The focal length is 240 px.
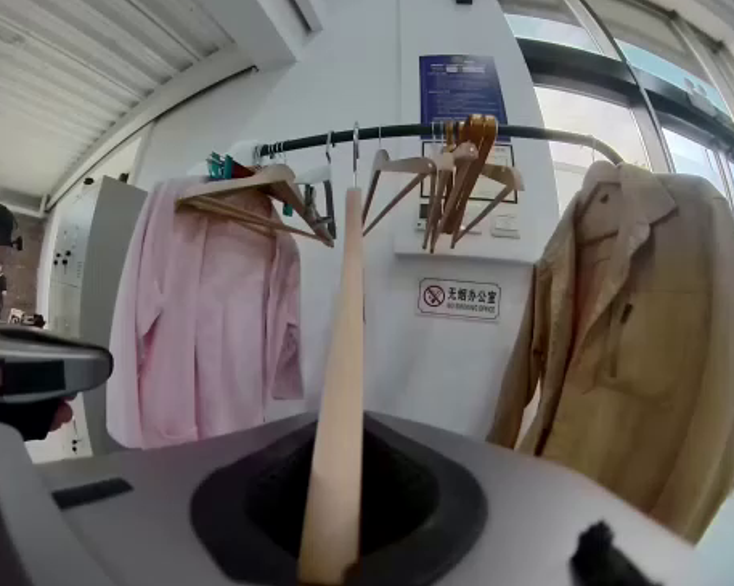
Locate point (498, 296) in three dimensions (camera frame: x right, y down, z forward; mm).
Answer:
(405, 10, 708)

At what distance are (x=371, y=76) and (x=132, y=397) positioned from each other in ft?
4.35

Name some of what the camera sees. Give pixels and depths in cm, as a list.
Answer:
- bar [534, 132]: 40.3 cm

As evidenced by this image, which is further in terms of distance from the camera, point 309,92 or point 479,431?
point 309,92

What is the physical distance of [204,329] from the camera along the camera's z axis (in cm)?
41.0

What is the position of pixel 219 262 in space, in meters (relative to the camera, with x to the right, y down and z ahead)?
(-0.303, -0.064, 0.444)

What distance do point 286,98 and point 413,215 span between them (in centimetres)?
89.2

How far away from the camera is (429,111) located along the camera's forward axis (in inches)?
29.80

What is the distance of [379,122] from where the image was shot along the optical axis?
2.715 feet

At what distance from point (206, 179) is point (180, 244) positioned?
149 mm

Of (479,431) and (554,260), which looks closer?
(554,260)

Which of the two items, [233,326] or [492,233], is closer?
[233,326]

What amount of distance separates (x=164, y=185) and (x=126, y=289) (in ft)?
0.65

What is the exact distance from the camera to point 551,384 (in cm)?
37.9

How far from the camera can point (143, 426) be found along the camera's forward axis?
0.29 metres

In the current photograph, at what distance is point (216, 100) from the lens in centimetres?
106.1

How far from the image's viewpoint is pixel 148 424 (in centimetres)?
29.5

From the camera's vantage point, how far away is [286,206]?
24.85 inches
